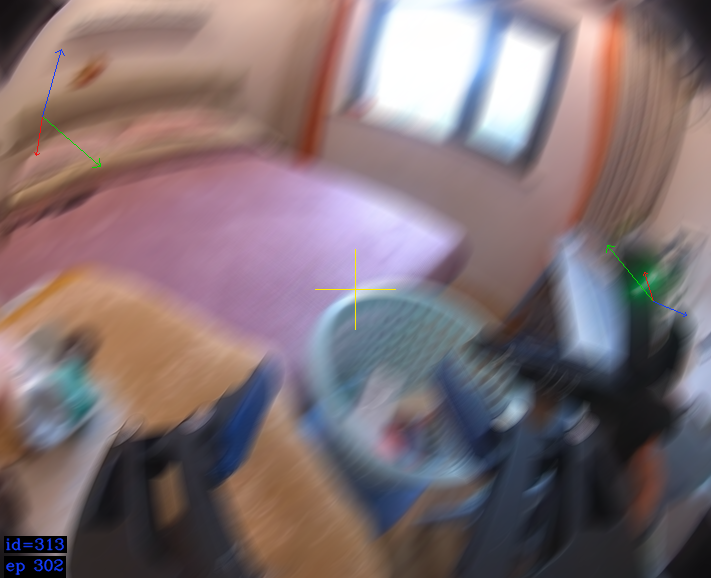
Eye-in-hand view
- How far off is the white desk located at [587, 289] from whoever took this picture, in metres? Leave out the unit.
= 0.574
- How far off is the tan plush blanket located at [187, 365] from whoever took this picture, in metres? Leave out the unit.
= 0.182
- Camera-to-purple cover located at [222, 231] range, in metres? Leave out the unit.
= 0.712
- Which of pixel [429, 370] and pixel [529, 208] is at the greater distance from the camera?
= pixel [529, 208]
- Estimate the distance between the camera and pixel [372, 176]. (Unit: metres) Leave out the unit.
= 1.968
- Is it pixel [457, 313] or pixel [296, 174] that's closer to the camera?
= pixel [457, 313]
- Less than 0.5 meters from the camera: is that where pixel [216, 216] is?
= no
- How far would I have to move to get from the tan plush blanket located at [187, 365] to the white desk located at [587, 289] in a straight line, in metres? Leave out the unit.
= 0.887
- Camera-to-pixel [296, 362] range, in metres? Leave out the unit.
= 0.451
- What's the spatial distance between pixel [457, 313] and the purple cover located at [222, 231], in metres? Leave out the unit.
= 0.659
